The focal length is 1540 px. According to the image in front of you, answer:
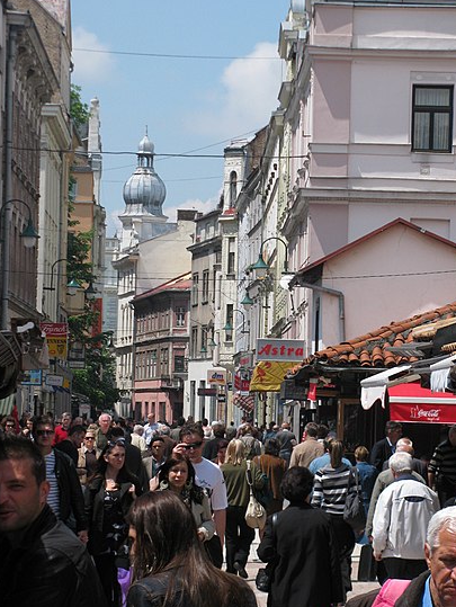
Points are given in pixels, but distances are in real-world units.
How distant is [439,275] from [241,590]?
31.1m

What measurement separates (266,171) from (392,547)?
57.1 meters

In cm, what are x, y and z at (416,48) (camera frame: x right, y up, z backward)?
(480, 649, -3924)

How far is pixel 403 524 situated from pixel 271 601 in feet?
8.68

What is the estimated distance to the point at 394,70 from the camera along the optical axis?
39300 mm

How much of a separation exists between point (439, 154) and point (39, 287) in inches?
901

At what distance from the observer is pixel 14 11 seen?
138ft

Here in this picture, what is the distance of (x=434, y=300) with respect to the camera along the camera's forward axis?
3624 centimetres

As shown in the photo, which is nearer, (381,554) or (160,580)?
(160,580)

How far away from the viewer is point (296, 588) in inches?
405

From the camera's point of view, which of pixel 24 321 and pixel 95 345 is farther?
pixel 95 345

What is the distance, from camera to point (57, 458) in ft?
39.5

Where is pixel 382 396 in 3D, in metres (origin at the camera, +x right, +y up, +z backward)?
(1.93, -1.17, -19.21)

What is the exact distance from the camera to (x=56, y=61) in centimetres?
6489

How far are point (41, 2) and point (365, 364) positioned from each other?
150ft

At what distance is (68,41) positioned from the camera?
6946 centimetres

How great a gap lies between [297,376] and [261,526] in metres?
11.8

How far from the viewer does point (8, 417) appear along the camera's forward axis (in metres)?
23.6

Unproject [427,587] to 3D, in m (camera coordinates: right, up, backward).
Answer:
(0.66, -0.94, -5.08)

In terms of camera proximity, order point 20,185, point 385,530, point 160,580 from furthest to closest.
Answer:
point 20,185, point 385,530, point 160,580

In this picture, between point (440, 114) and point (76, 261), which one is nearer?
point (440, 114)

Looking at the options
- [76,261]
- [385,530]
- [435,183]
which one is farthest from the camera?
[76,261]

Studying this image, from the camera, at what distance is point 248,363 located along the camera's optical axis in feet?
222
